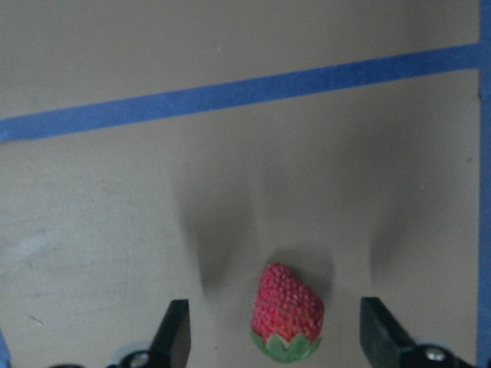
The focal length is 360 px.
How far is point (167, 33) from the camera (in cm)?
13.9
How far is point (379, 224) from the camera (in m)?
0.168
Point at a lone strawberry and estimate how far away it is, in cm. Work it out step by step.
Pixel: (288, 310)
Edge pixels: (253, 308), (322, 318)
Size in the image = sqrt((322 - 253)^2 + (318 - 308)^2) = 70 px
True size ≈ 2.9 cm
Depth = focal length * true size / size in the image = 360 * 2.9 / 70 = 14.9 cm
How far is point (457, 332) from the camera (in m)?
0.187
